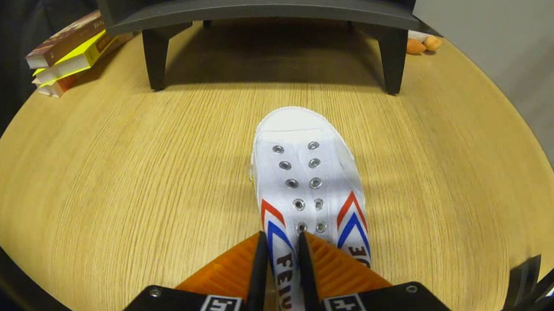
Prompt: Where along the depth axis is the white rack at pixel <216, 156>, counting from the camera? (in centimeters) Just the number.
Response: White rack not visible

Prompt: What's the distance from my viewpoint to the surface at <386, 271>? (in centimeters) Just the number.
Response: 16.1

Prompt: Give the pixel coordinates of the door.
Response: Door not found

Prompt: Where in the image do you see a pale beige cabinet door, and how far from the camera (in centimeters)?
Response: Not in this picture

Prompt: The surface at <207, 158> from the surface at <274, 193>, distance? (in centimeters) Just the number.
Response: 9.9

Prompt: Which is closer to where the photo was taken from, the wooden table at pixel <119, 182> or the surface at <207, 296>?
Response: surface at <207, 296>

